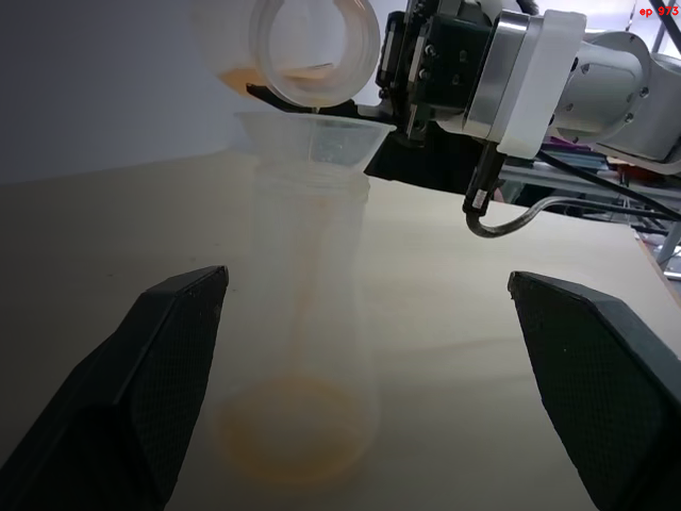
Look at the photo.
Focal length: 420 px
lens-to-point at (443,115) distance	19.0 cm.
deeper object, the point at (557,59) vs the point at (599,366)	The point at (557,59).
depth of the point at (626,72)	19.5 cm.
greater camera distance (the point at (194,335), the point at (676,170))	The point at (676,170).
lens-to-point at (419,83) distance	17.8 cm.
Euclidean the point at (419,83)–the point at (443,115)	2.0 cm.
